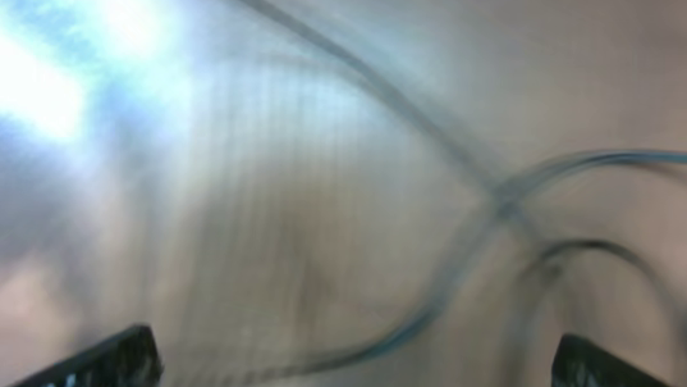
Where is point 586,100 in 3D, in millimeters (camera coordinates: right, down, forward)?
(99, -38, 165)

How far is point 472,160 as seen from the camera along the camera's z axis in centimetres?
16.3

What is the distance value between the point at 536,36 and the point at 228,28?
117mm

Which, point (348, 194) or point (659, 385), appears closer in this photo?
point (659, 385)

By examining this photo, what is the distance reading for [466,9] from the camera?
15.8 centimetres

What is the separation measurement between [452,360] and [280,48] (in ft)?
0.46

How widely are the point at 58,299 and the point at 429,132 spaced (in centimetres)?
15.2

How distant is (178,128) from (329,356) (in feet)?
0.34

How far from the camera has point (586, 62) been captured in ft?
0.54

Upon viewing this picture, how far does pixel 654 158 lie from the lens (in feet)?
0.56

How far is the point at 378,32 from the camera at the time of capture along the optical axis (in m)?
0.15

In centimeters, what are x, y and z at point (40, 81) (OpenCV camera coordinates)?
(-10.5, -3.9, 14.8)

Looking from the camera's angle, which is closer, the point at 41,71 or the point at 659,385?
the point at 659,385

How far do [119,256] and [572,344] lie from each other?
5.88 inches

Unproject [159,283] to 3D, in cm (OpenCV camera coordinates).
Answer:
(-6.9, 3.4, 15.8)

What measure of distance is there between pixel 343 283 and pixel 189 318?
6.0 cm

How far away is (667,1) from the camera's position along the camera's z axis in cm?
16.4

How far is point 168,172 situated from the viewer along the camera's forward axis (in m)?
0.15

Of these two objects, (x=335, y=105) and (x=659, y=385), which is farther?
(x=335, y=105)

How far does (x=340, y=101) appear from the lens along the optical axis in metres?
0.16

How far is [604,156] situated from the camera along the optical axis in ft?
0.55
